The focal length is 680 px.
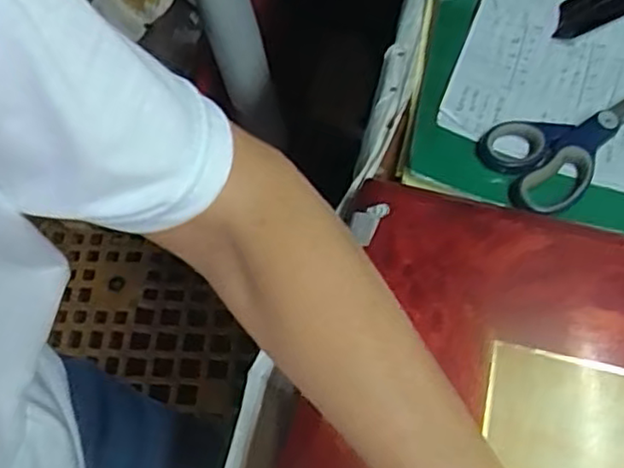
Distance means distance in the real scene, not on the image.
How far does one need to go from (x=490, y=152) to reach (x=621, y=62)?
0.165 metres

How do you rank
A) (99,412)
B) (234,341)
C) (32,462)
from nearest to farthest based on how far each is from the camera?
(32,462), (99,412), (234,341)

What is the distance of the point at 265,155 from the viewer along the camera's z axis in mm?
297

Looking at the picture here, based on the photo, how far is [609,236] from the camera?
1.475ft

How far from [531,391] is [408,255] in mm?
110

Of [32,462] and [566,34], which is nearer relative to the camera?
[32,462]

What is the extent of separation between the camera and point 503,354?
39.1 centimetres

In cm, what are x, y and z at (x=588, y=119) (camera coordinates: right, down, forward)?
(21.6, -8.9, 52.3)

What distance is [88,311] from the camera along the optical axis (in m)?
1.135

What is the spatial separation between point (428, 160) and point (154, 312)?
2.508 ft

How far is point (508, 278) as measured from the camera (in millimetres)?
420

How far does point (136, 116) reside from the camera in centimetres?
23.3

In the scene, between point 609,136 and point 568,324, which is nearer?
point 568,324

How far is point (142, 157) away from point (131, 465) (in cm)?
32.1

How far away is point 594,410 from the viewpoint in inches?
14.83

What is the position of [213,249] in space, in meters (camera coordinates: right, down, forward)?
(-0.041, 0.007, 0.286)

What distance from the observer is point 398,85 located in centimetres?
53.9

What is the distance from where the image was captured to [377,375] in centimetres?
26.1

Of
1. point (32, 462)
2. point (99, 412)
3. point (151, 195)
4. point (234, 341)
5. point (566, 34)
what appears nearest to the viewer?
point (151, 195)

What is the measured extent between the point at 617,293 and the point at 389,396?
229 mm

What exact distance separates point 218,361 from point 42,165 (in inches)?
35.51

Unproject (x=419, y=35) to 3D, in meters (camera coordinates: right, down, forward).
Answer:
(0.089, -0.164, 0.564)

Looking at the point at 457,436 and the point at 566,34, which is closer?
the point at 457,436
